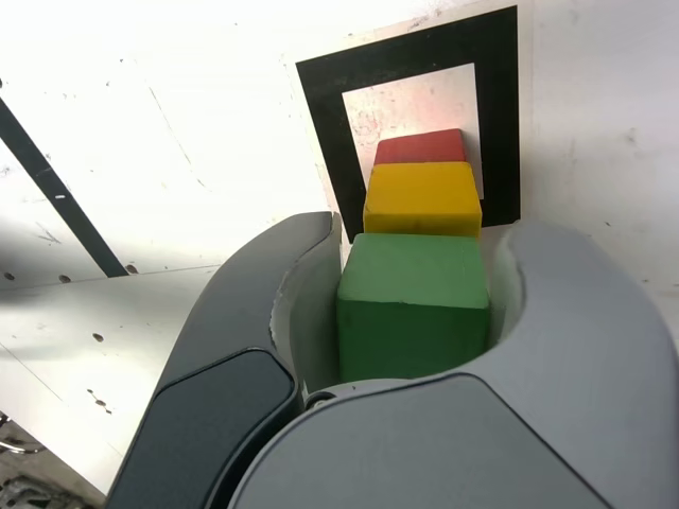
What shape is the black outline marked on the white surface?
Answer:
It is a square-like frame with an open middle.
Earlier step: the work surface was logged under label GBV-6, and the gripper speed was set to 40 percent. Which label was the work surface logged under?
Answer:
GBV-6
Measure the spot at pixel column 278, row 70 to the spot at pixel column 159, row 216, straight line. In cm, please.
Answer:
12.6
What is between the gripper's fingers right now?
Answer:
A green block
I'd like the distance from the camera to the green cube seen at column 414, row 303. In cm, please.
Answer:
10.7
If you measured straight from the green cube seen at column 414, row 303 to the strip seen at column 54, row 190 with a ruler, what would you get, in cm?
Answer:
26.2
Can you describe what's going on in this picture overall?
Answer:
A grey gripper is reaching over a scuffed white surface, with a row of coloured blocks in front of it. Black markings run across the surface, and some clutter shows at the lower left corner.
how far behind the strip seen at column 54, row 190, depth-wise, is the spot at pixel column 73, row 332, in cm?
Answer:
9.6
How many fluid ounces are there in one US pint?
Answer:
16 fluid ounces
